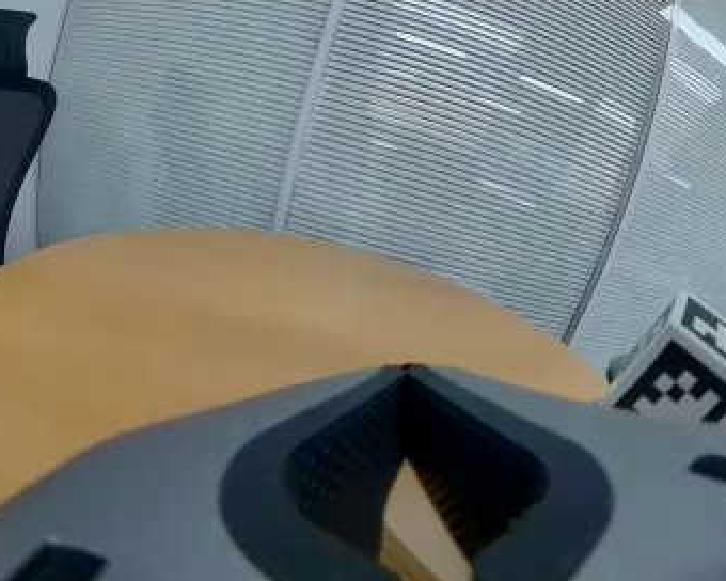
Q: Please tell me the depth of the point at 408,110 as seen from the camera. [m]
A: roughly 0.721 meters
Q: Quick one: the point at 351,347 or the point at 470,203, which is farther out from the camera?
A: the point at 470,203
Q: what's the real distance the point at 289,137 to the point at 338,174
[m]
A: roughly 0.164 meters
